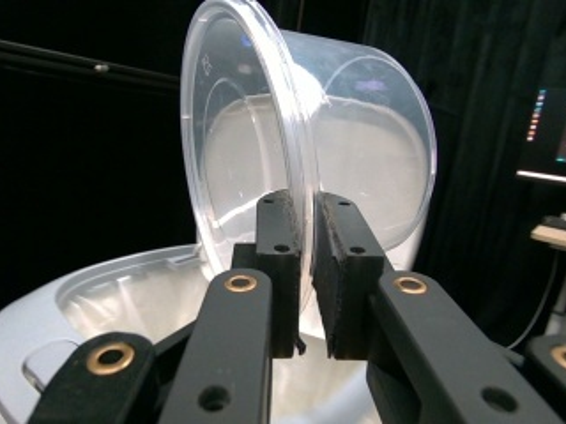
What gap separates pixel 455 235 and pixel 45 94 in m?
1.863

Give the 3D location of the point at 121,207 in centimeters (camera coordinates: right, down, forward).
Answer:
(-45.1, -1.2, 105.8)

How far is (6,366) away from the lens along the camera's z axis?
15.1 cm

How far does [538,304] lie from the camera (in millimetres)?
1732

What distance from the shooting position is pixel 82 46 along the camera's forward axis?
0.885 meters

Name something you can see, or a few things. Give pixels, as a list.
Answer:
- clear tub (313,151)

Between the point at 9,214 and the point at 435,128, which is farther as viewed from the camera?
the point at 435,128

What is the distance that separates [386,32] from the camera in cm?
210.4

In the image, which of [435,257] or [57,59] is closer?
[57,59]

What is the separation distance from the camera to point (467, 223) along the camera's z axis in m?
1.942

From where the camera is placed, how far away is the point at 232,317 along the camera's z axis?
6.2cm

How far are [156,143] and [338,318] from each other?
3.664ft

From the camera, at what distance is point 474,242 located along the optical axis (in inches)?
75.80

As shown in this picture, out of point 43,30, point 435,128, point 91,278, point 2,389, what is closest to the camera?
point 2,389

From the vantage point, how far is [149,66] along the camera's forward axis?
1039 millimetres

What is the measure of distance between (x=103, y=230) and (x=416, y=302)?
1.091 metres

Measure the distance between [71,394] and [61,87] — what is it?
99.5 cm

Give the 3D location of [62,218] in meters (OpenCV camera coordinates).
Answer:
(-0.546, 0.015, 0.934)
